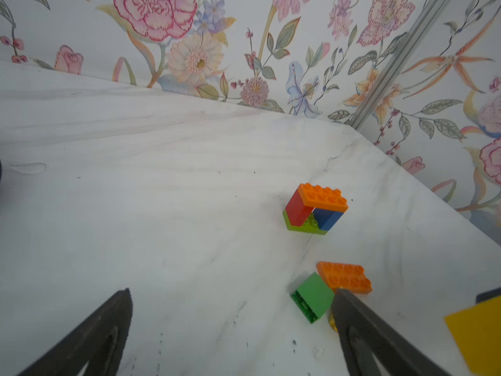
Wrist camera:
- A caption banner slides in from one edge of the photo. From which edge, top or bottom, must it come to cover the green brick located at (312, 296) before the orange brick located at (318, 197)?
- Bottom
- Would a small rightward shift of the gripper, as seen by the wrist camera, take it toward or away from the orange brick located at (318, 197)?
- Toward
